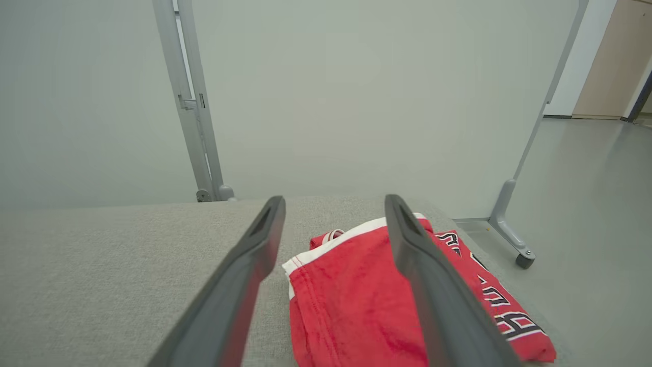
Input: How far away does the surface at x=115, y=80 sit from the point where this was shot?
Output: 569 mm
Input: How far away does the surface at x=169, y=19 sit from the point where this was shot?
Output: 530 mm
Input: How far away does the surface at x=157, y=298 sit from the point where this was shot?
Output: 258 mm
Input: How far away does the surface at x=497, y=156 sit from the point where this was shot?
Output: 801 mm
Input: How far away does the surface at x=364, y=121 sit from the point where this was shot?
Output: 701 mm
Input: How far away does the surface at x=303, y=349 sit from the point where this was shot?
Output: 201 mm
